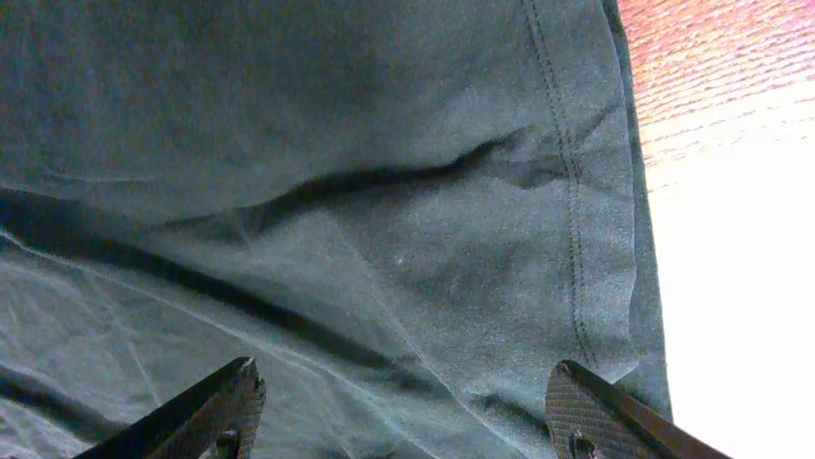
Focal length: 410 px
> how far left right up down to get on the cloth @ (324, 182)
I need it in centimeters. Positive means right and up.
(-3.8, +1.0)
